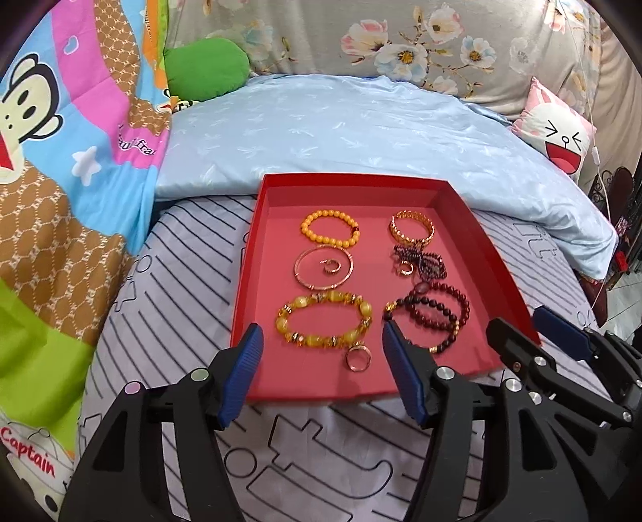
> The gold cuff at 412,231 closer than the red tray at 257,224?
no
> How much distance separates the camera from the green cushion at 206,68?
22.5 inches
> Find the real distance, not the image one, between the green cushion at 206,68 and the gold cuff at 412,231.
33.0 inches
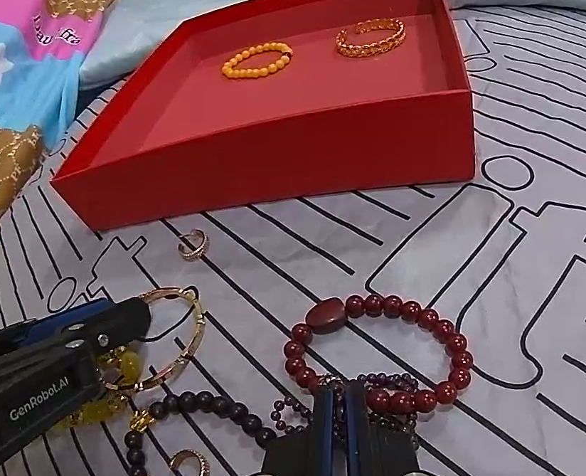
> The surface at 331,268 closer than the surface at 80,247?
yes
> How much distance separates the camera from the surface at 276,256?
8.2 inches
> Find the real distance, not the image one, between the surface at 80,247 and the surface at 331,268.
7.3 inches
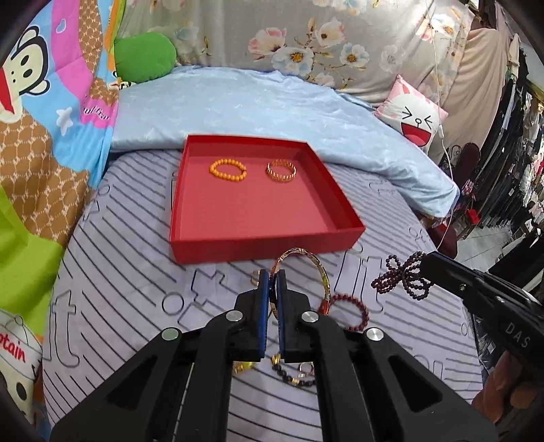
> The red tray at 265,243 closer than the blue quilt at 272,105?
yes
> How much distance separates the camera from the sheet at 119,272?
7.7 inches
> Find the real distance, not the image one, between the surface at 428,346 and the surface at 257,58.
49.2 inches
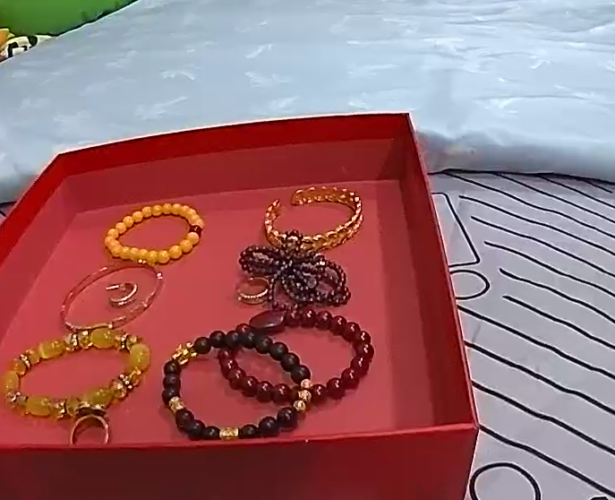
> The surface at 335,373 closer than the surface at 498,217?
yes
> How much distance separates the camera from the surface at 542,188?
13.3 inches
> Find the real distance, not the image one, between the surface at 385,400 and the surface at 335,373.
1.0 inches
